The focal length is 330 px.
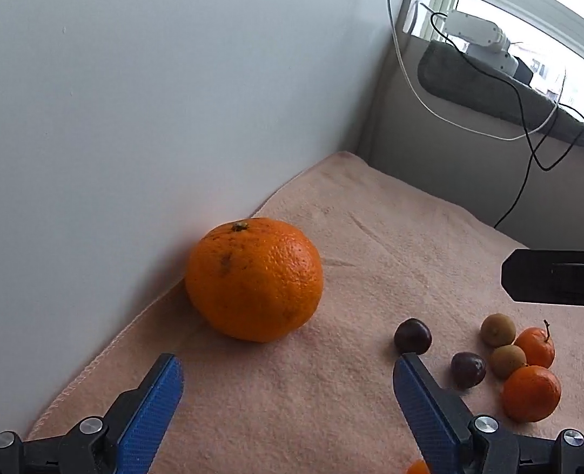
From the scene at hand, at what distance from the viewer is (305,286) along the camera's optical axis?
0.157 meters

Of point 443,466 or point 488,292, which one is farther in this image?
point 488,292

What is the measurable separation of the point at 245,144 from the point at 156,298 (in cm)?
10.5

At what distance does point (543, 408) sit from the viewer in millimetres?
138

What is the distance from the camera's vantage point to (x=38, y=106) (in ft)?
0.221

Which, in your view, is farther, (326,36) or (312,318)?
(326,36)

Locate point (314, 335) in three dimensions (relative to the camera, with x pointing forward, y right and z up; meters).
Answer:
(0.182, 0.013, -0.056)

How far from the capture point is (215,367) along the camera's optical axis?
15.1 cm

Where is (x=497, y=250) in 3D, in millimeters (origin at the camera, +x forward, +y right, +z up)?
(319, 228, -10)

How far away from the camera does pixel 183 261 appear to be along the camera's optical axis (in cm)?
18.7

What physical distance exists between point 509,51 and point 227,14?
51.8cm

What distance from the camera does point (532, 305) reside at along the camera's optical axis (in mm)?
257

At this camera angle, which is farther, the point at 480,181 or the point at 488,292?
the point at 480,181

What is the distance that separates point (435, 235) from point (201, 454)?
0.929 ft

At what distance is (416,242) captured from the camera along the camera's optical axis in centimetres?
29.0

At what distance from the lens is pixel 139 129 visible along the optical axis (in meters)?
0.112

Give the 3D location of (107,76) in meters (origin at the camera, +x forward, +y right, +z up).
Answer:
(0.086, -0.058, 0.053)

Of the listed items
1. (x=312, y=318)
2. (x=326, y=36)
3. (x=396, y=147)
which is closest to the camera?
(x=312, y=318)

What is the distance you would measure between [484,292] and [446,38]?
1.380ft

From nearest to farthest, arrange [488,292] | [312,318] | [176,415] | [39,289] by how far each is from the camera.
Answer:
[39,289]
[176,415]
[312,318]
[488,292]

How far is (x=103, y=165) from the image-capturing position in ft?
0.336

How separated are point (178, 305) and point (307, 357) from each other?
75 millimetres

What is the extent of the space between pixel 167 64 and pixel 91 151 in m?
0.044
